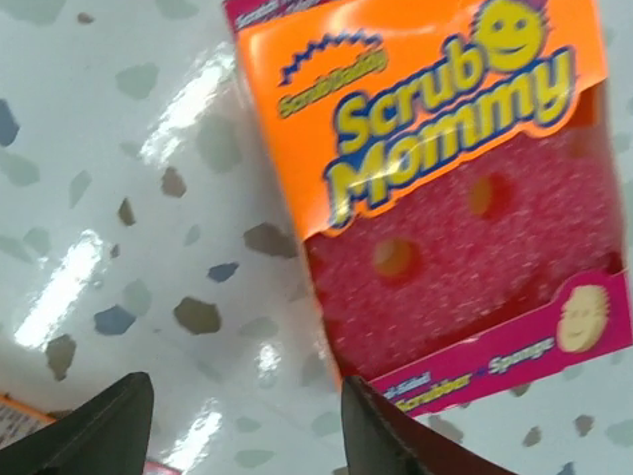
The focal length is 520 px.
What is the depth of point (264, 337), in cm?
21.1
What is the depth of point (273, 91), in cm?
14.6
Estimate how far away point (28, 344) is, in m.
0.20
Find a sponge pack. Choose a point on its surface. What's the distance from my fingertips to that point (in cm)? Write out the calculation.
Where the fingertips would meet: pixel (244, 380), depth ≈ 14.8 cm
Sponge pack: pixel (430, 109), depth ≈ 15.2 cm
Forward = object depth - fingertip depth = 15.2 - 14.8 = 0.4 cm
Right of the fingertips ≈ 5.4 cm
Down from the fingertips ≈ -7.9 cm
Straight-line distance = √(forward² + right² + down²) = √(0.4² + 5.4² + (-7.9)²) = 9.6 cm
